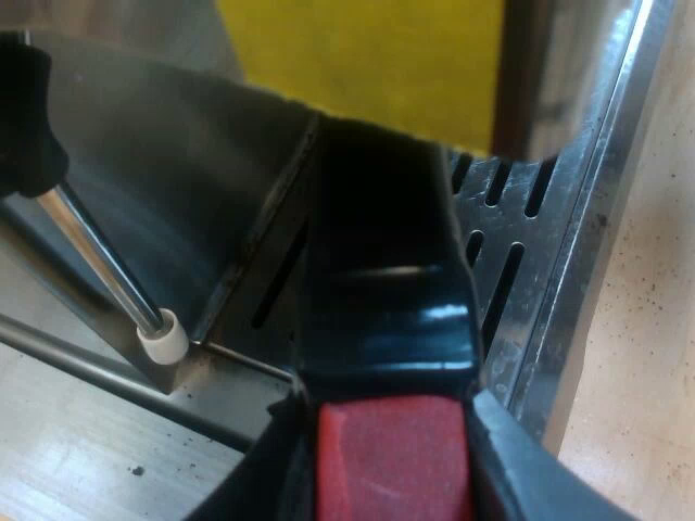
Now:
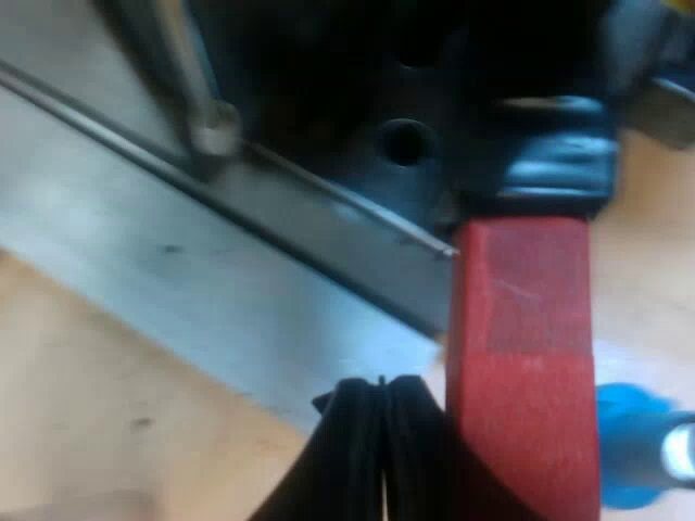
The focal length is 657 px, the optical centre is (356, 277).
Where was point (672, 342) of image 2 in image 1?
[656, 507]
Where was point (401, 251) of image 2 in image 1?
hidden
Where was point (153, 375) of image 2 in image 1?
out of view
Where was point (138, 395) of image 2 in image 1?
out of view
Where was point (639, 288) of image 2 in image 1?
[606, 450]
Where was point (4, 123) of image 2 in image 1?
out of view
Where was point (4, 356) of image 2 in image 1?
out of view
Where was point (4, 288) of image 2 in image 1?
out of view
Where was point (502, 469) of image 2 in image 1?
on the gripper
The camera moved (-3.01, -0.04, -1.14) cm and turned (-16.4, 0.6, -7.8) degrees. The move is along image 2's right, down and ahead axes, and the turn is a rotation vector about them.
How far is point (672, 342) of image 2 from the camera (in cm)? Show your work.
In image 1: (656, 507)
Lens distortion: small
With the camera's turn undone = (656, 507) rotated by (16.4, -0.6, 7.8) degrees = (610, 345)
Parallax in x = 610 - 672 = -62 px
Pixels from centre = 610 - 356 = 254 px
Depth = (focal length × move right - pixels from centre × move ahead) / parallax = (657 × (-3.01) - 254 × (-1.14)) / (-62) = (-1977.57 - (-289.56)) / (-62) = -1688.01 / (-62) = 27.2 cm
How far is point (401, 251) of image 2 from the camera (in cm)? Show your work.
In image 1: hidden, so can't triangulate
Estimated depth ≈ 24.1 cm
